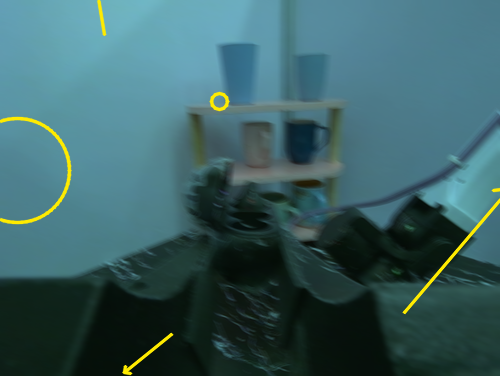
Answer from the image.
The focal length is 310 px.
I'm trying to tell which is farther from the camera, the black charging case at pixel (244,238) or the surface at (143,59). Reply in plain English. I'd go with the surface at (143,59).
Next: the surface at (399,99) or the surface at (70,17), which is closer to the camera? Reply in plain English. The surface at (70,17), by the look of it.
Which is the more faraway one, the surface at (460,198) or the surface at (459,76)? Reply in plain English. The surface at (459,76) is the more distant one.
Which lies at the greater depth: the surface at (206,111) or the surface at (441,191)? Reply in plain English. That's the surface at (206,111).
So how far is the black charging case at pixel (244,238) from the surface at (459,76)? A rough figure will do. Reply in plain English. Close to 806 millimetres.
